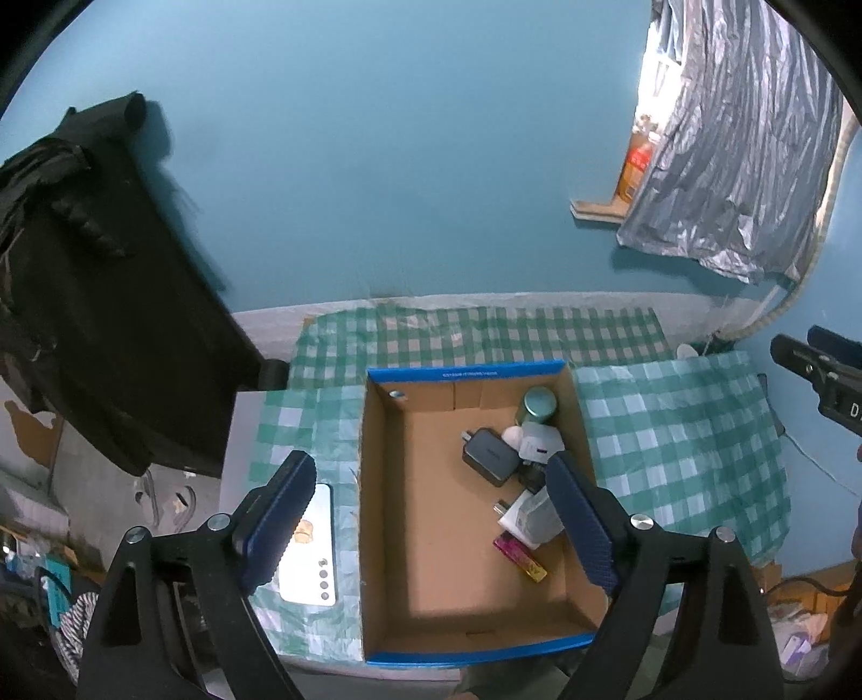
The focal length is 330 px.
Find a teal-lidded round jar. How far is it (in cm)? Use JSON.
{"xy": [536, 405], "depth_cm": 38.0}
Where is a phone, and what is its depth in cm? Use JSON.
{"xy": [311, 548], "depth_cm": 35.3}
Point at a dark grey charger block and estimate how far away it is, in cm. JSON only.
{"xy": [489, 457], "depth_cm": 37.7}
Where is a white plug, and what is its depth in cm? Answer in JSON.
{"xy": [526, 516], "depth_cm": 31.0}
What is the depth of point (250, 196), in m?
0.625
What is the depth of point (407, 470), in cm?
41.0
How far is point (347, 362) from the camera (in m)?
0.921
